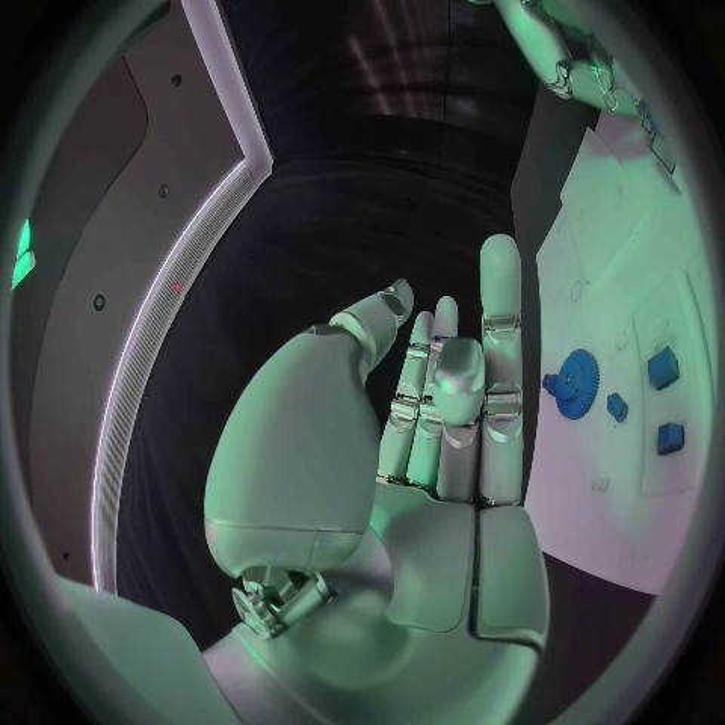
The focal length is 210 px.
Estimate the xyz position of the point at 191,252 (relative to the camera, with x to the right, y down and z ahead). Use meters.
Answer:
(-1.045, -0.532, 0.902)

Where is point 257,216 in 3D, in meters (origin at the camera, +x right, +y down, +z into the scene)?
(-0.628, -0.685, 0.987)

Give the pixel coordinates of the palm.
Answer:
[440, 453]

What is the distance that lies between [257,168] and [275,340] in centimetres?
115.4

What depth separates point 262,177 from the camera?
1116mm

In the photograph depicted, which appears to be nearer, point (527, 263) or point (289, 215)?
point (527, 263)

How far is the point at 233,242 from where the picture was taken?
97.1 cm

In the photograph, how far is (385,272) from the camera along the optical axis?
70.0 cm

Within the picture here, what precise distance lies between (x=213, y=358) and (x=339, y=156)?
1139mm

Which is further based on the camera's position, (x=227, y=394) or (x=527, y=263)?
(x=227, y=394)

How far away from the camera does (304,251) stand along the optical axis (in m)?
0.811

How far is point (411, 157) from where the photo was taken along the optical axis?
2.883 ft

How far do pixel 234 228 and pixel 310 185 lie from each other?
0.515 metres

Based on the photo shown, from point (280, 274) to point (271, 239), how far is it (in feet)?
0.754

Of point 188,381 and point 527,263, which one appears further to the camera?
point 188,381

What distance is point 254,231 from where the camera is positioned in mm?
946

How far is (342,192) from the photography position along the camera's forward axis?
88.2cm

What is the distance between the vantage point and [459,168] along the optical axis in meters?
0.806
